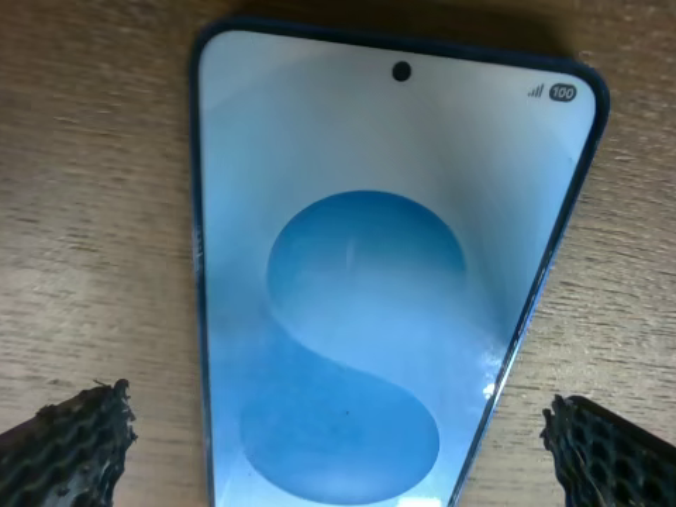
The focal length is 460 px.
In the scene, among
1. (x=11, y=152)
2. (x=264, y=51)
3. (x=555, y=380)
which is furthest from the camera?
(x=555, y=380)

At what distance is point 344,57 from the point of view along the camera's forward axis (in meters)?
0.081

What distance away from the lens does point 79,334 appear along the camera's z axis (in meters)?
0.126

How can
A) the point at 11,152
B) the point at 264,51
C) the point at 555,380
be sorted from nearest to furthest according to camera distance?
1. the point at 264,51
2. the point at 11,152
3. the point at 555,380

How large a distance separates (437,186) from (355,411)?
0.214ft

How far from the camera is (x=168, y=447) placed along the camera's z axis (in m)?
0.146

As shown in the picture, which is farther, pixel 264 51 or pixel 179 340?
pixel 179 340

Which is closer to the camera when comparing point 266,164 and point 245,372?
point 266,164

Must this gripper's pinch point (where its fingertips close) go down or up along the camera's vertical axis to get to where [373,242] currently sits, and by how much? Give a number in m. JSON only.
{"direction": "up", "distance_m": 0.036}

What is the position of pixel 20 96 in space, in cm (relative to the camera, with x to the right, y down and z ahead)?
(-6.7, -3.3, 9.7)

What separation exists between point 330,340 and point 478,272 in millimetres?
38

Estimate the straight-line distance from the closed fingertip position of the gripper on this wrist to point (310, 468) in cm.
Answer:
4.9

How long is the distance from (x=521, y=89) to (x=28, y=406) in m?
0.160

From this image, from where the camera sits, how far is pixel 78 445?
8.9 cm

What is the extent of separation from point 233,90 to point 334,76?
0.019 m

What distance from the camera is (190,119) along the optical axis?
0.294 ft

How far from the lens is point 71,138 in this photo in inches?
3.94

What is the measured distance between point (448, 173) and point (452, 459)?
0.087 m

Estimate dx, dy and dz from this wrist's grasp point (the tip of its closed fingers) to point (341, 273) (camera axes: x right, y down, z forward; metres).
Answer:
(0.000, -0.029, 0.006)

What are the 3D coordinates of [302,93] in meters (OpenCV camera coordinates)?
(-0.007, -0.029, 0.084)

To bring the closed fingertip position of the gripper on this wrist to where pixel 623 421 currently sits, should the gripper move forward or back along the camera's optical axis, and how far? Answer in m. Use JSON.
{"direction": "back", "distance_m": 0.019}

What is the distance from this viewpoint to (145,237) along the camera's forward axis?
111 mm

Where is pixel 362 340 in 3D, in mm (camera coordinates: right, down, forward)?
(6, 21, 109)

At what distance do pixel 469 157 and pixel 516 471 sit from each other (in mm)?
108

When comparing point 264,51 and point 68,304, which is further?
point 68,304

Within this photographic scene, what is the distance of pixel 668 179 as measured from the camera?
0.097 metres

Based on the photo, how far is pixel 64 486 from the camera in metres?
0.086
